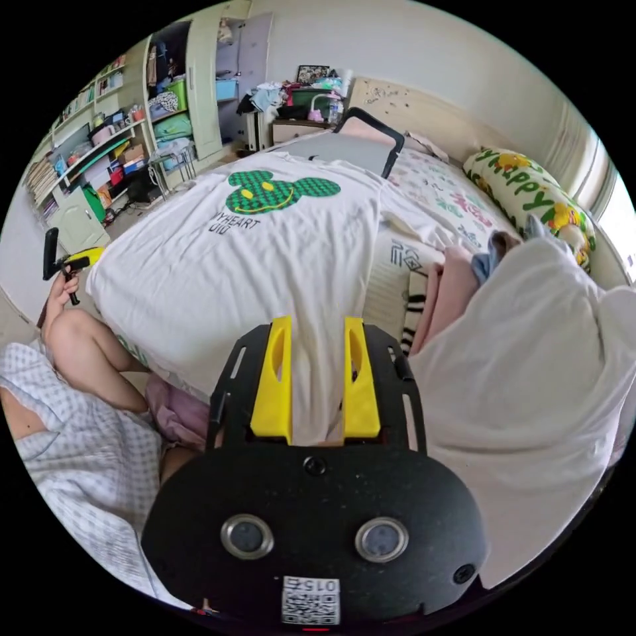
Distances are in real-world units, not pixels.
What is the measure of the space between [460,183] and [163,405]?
1.806 meters

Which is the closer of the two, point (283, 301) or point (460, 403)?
point (460, 403)

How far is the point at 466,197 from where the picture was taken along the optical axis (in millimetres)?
632

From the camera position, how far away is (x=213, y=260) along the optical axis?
0.898ft

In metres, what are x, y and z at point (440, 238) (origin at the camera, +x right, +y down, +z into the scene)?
(0.300, -0.205, 0.375)

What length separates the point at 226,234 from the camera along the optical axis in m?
0.306

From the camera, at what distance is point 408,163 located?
765mm

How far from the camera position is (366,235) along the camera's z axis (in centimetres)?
32.9

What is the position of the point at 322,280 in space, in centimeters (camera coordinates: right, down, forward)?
(0.7, -6.1, 27.3)

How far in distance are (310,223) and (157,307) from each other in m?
0.311

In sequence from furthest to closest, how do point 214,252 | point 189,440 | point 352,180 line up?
point 352,180
point 189,440
point 214,252

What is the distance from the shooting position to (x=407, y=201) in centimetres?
46.3

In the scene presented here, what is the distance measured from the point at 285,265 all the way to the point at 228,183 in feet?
1.299

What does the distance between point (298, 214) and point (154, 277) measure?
305 mm

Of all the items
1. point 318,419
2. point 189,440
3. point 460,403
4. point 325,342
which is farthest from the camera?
point 189,440

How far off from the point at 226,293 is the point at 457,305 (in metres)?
0.336

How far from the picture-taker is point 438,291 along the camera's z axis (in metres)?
0.275

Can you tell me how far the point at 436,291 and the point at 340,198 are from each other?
316mm

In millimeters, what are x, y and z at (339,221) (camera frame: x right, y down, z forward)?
(43, -203, 346)

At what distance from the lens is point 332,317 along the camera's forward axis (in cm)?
25.0

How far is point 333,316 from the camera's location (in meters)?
0.250

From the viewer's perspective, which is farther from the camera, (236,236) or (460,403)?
(236,236)

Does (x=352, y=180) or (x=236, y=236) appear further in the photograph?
(x=352, y=180)
